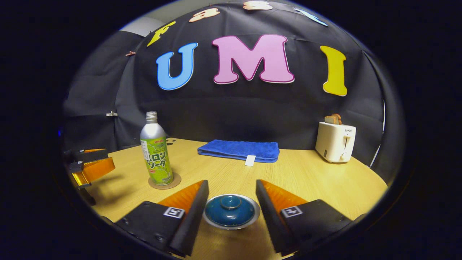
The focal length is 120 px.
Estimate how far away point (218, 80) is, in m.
0.54
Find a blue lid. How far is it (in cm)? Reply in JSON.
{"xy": [230, 210], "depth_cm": 9.7}
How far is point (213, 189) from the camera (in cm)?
25.6
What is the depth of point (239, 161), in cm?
44.7
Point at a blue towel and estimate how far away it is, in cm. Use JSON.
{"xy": [228, 149], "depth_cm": 53.9}
